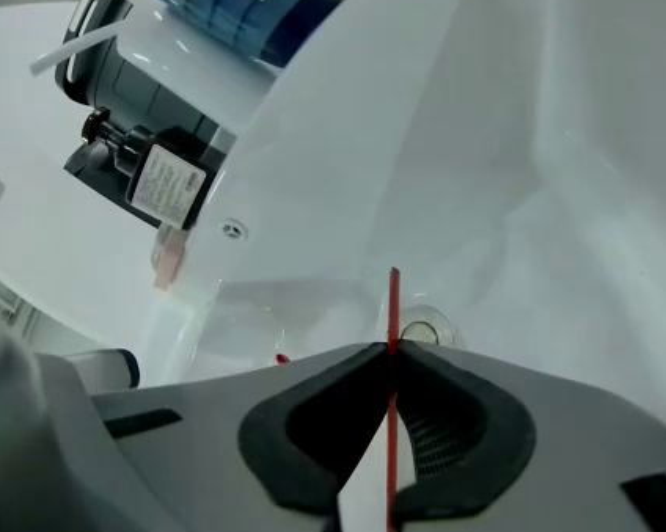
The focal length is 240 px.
[request] How far away does the surface at [223, 316] sit from the point where this was shot? Tell me briefly.
[reply] 30 centimetres or so.
[request] What's the depth of the surface at [259, 248] in this frame? Tell me briefly.
[reply] About 22 centimetres.
[request] Estimate how far the surface at [465, 170] lies from the surface at [270, 292] in the physical scene. Tell me briefly.
[reply] Estimated: 23 centimetres.
[request] Say whether the surface at [270, 292] is located less than 20 centimetres from the camera that shot this. (Y/N)
[reply] N
[request] Give the depth of the surface at [567, 211] relative to the camera. Answer in a sentence.
[reply] It's 9 centimetres away.
[request] distance the surface at [223, 316] and the surface at [275, 309]
Tell me briefly.
[reply] Close to 8 centimetres.
[request] Between the surface at [275, 309] and the surface at [465, 170], which is nearer the lens? Tell me briefly.
[reply] The surface at [465, 170], by the look of it.
